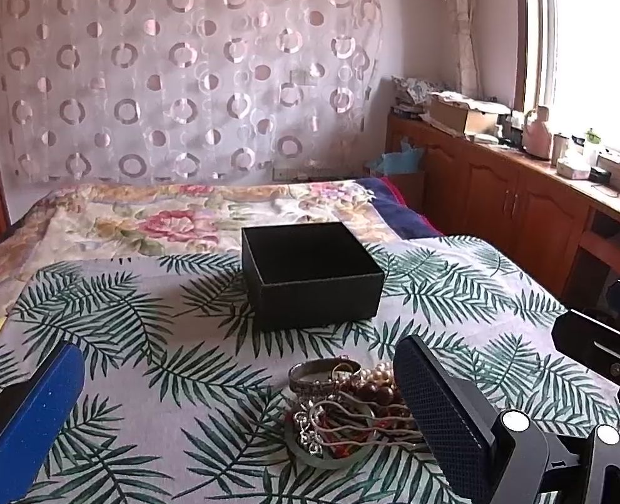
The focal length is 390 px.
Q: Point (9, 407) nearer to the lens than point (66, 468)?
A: yes
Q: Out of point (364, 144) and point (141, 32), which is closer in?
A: point (141, 32)
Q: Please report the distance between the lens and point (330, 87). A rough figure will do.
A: 213 cm
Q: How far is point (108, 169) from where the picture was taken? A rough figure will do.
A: 195 cm
